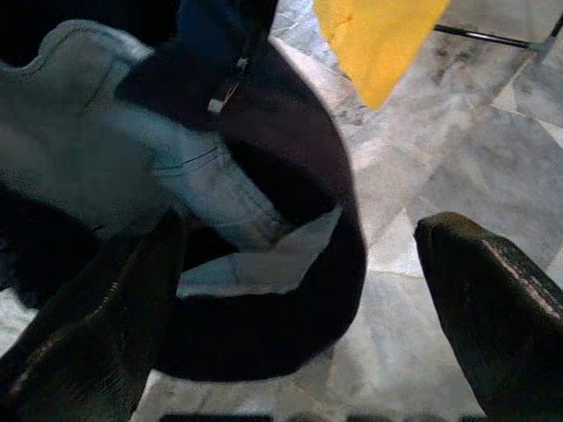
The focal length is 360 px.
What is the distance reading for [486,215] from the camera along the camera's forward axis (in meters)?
0.762

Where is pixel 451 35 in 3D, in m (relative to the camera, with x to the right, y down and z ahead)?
(0.483, -0.492, 1.010)

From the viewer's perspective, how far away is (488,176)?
80.6 cm

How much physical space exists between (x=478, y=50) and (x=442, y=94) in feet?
0.676

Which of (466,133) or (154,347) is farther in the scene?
(466,133)

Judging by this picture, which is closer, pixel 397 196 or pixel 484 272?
pixel 484 272

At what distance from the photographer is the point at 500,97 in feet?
2.972

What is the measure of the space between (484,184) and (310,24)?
669 millimetres

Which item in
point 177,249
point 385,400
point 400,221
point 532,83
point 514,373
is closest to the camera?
point 514,373

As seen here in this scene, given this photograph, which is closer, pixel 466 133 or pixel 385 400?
pixel 385 400

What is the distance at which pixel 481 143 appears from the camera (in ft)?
2.770

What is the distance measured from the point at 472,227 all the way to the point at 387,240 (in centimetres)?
68.4

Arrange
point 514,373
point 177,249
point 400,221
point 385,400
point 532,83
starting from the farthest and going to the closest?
point 532,83
point 400,221
point 385,400
point 177,249
point 514,373

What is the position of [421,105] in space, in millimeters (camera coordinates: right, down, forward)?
(353, -258, 899)

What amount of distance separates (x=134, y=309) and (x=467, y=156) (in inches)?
35.51

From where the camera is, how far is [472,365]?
7.5 centimetres

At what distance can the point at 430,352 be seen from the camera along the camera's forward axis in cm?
64.6

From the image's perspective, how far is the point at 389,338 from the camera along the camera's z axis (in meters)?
0.656

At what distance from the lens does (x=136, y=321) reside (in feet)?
0.224

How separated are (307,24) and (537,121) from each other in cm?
67.3

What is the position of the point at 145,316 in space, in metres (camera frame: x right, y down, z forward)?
(-0.028, 0.022, 0.072)

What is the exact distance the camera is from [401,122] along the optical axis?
2.875 feet
